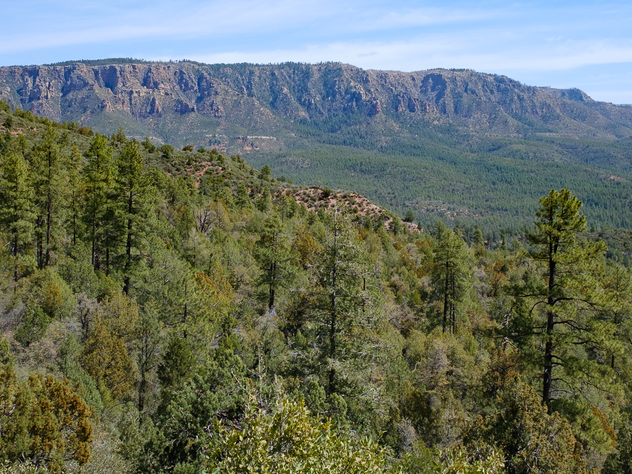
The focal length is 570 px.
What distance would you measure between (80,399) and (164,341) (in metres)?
9.47

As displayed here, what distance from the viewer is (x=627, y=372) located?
3613 cm

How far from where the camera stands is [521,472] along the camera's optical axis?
1637 centimetres

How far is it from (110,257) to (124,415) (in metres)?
16.9

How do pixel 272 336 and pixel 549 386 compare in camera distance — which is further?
pixel 272 336

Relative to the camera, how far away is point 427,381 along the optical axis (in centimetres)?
2812

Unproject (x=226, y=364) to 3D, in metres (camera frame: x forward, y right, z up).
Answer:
(20.79, -3.26, -4.73)

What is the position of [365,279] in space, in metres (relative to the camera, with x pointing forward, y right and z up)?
(18.83, 1.68, -1.45)

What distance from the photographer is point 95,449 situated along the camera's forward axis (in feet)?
61.0

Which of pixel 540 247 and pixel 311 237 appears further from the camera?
pixel 311 237

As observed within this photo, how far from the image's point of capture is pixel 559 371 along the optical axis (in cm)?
2014

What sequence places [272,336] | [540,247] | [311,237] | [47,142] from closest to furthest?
[540,247] < [272,336] < [47,142] < [311,237]

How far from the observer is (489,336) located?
20.2 metres

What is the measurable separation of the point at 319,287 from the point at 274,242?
16972mm

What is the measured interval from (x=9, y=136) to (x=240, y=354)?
48409mm

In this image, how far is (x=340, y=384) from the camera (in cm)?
1856

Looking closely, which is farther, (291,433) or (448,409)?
(448,409)

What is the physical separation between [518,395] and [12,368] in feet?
59.5

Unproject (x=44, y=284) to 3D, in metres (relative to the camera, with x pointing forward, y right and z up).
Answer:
(29.86, -14.04, -2.52)

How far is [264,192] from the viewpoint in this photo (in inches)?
2800

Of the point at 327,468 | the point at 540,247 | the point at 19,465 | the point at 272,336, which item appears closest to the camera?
the point at 327,468

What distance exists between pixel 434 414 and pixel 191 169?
2197 inches

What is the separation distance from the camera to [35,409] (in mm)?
17168
